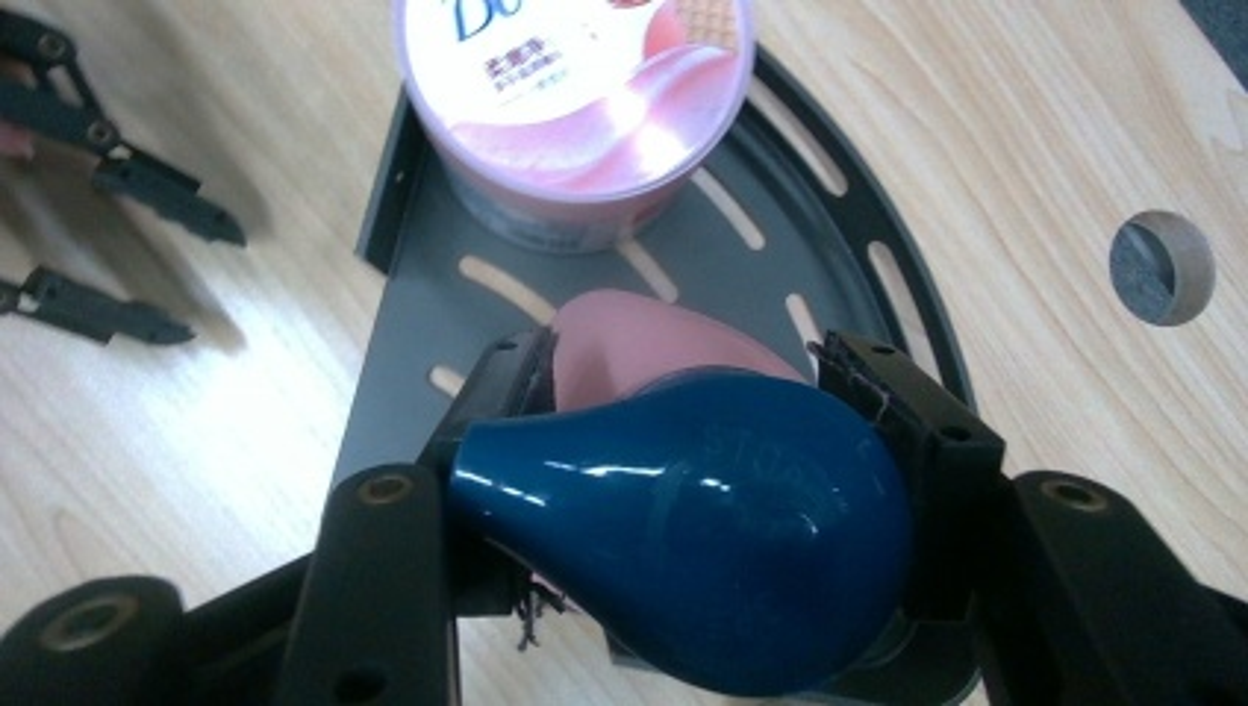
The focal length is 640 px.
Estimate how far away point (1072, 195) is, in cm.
26.6
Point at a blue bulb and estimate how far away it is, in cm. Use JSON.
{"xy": [699, 501], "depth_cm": 6.9}
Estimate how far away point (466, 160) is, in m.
0.164
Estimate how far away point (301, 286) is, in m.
0.224
